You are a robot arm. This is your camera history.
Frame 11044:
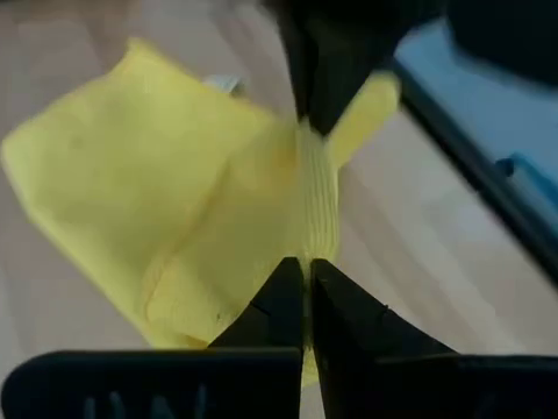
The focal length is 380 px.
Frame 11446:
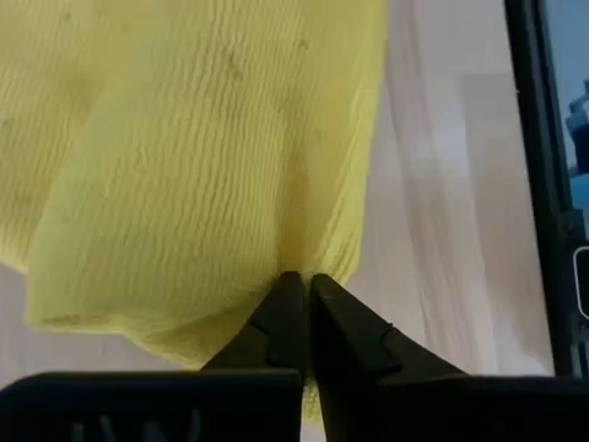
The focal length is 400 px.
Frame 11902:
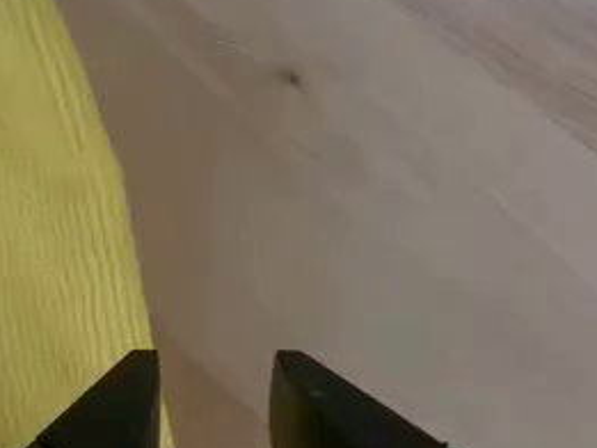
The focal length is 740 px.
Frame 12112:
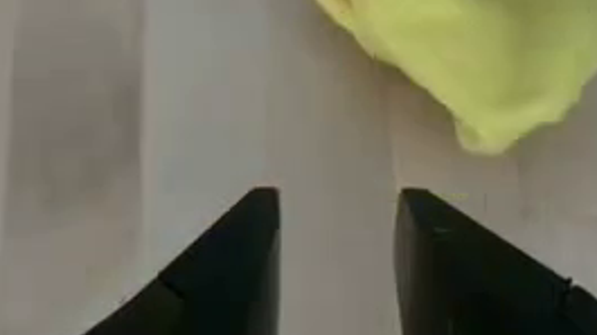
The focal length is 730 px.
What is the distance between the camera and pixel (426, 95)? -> ~28.0cm
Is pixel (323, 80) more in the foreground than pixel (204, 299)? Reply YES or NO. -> NO
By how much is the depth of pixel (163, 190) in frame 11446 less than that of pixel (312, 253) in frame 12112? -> 17.2cm
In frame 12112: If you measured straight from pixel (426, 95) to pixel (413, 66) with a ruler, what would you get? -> ~3.1cm
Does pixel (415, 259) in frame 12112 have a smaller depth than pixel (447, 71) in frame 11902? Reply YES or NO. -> YES
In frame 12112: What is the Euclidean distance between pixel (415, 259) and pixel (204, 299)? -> ~3.3cm
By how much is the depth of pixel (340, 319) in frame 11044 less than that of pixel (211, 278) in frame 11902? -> 9.6cm
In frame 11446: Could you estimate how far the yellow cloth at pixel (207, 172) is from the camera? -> ~9.8cm
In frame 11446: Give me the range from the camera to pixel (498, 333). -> ~22.9cm
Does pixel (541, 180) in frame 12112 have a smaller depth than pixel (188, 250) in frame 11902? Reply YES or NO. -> NO
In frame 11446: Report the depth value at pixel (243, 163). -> ~10.4cm
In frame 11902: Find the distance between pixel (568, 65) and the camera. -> ~18.7cm
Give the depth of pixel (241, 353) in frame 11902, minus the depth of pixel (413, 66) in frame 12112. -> -8.6cm
